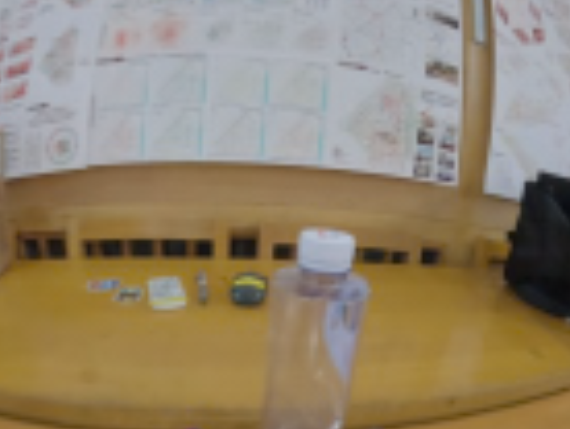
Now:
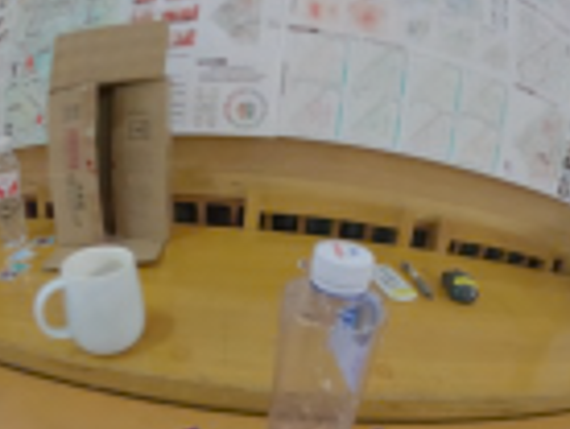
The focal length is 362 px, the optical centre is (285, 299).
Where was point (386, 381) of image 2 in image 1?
[88, 385]
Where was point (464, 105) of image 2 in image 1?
[274, 97]
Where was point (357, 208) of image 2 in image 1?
[171, 225]
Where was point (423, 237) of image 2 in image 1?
[252, 245]
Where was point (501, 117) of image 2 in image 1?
[323, 102]
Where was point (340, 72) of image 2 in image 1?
[142, 93]
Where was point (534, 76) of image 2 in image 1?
[365, 49]
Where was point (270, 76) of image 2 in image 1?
[81, 111]
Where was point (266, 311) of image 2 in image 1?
[30, 327]
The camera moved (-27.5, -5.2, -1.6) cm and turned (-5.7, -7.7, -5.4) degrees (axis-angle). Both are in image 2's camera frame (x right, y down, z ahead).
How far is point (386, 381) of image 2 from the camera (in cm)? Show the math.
Match in image 1: (88, 385)
Lens distortion: too large to triangulate
Estimated depth ≈ 37.8 cm
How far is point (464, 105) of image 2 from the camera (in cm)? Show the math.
Match in image 1: (274, 97)
Lens distortion: too large to triangulate
Estimated depth ≈ 61.4 cm
